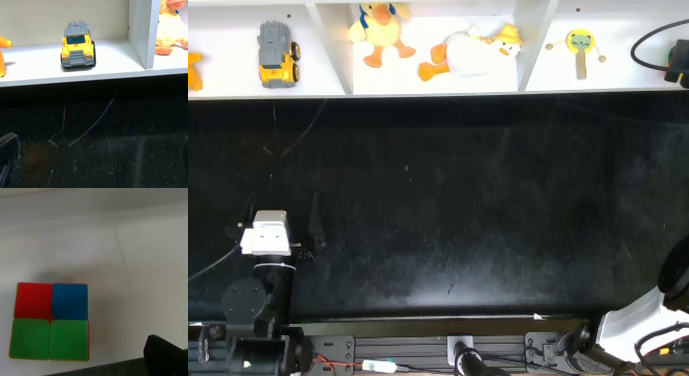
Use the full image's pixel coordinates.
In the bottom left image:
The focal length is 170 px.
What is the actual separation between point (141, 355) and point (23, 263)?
0.150 metres

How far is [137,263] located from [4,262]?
14.7 cm

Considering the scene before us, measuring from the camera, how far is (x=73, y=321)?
0.390 ft

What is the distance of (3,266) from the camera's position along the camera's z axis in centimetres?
17.3

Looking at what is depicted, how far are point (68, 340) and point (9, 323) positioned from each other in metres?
0.076

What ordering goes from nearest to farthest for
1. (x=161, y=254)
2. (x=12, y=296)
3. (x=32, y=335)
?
1. (x=32, y=335)
2. (x=12, y=296)
3. (x=161, y=254)

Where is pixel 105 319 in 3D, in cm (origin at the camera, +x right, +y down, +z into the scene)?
(1.1, 3.7, 17.5)

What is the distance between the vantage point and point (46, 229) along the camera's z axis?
0.645 feet

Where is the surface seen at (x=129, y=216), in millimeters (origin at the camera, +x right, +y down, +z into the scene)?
(42, -81, 222)

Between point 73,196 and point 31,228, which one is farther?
point 73,196

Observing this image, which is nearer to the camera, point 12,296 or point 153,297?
point 12,296

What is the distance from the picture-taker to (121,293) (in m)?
0.187

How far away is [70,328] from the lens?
0.118m

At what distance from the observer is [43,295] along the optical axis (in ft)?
0.400

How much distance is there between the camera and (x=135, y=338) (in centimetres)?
17.2

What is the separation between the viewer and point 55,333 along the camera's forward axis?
0.375 ft

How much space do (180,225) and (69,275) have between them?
0.495 feet

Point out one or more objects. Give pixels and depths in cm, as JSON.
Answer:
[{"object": "cube", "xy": [40, 333], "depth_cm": 11.3}]
